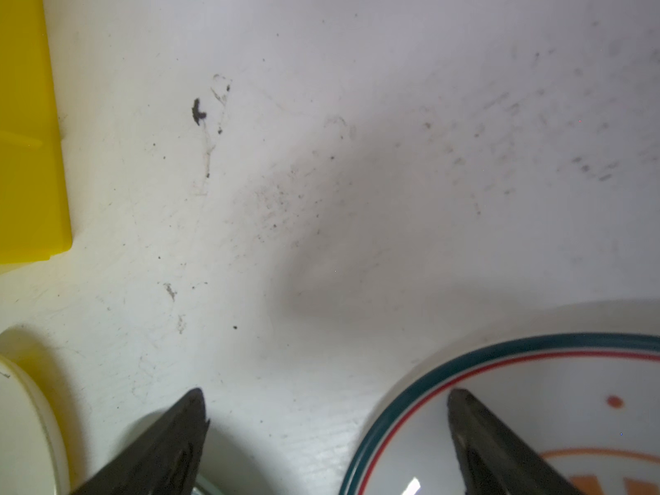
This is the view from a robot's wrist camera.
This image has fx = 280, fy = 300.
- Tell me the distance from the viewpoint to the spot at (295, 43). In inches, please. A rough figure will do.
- It's roughly 5 in from the lens.
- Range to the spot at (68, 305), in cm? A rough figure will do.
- 18 cm.
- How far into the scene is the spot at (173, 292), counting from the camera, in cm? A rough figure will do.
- 15 cm or so.
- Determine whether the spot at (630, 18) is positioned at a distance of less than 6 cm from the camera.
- no
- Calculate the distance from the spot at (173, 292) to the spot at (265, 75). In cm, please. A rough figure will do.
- 11 cm
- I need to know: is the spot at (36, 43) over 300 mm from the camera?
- no
